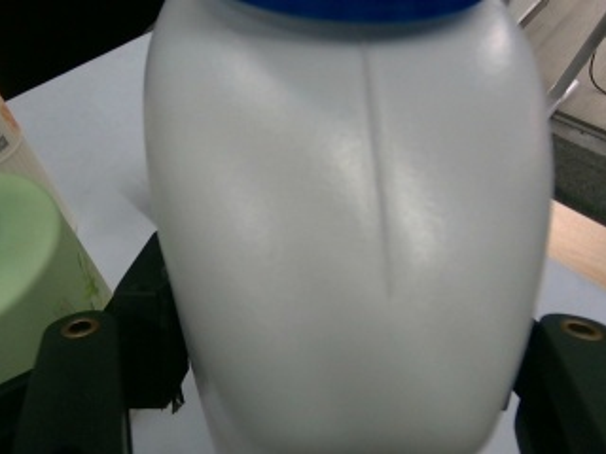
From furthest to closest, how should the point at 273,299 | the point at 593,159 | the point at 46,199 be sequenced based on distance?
the point at 593,159 → the point at 46,199 → the point at 273,299

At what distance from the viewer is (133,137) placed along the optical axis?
1.435ft

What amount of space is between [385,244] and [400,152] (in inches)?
0.57

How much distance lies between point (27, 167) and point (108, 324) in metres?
0.278

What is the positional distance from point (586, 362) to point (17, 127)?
1.075ft

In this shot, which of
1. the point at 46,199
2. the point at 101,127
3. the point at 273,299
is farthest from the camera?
the point at 101,127

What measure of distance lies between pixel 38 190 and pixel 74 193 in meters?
0.253

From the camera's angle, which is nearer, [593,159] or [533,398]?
[533,398]

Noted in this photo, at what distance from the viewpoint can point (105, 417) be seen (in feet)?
0.167

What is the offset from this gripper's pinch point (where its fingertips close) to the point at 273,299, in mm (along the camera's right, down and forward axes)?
(-3, 4, -51)

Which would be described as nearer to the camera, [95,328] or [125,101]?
[95,328]

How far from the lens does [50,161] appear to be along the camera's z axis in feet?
1.338

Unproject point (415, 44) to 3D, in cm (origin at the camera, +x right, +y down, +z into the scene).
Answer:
(1.8, -3.0, 6.9)

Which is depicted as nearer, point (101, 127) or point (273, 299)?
point (273, 299)

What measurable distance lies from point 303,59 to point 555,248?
43.1cm

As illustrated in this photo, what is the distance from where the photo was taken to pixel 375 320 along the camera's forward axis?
0.203 feet

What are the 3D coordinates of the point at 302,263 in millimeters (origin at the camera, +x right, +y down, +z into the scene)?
(0, 5, 62)

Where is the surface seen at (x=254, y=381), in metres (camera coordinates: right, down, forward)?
(-0.008, 0.024, 0.064)

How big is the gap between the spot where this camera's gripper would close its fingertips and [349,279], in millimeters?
52

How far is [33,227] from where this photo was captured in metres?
0.148

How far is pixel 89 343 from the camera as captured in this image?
6.4cm

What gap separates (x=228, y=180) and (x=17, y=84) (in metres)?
1.477

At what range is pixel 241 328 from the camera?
0.205 ft

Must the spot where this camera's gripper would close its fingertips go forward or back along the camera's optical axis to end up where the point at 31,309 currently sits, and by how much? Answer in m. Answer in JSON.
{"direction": "forward", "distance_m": 0.029}

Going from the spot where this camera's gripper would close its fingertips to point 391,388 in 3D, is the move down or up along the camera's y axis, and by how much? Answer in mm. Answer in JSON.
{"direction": "down", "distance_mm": 18}

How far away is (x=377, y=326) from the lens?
0.062m

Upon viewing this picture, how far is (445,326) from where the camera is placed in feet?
0.208
